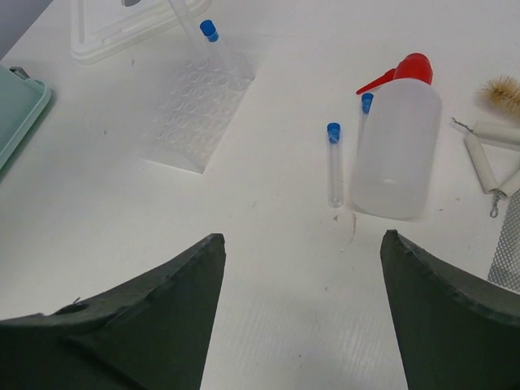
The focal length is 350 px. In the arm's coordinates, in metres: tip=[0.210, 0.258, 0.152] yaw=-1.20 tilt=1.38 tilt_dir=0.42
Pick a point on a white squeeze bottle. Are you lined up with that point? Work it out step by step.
White squeeze bottle: at (390, 180)
Spot straight below the gripper: (348, 304)
Error right in the picture ~ 0.040 m
Error up in the picture ~ 0.073 m
Picture right, in the arm's axes = (cos(yaw), sin(yaw)) = (cos(-1.20), sin(-1.20)) = (0.362, -0.932)
Picture up, in the arm's axes = (-sin(yaw), cos(yaw)) = (0.932, 0.362)
Move = error right * picture right + error up * picture up = 0.040 * (0.362, -0.932) + 0.073 * (0.932, 0.362) = (0.083, -0.011) m
New position = tip + move = (0.210, 0.258) + (0.083, -0.011) = (0.293, 0.247) m
Distance to move = sqrt(0.083**2 + (-0.011)**2) = 0.084 m
Lined up (within 0.02 m)? 0.084 >= 0.02, so no
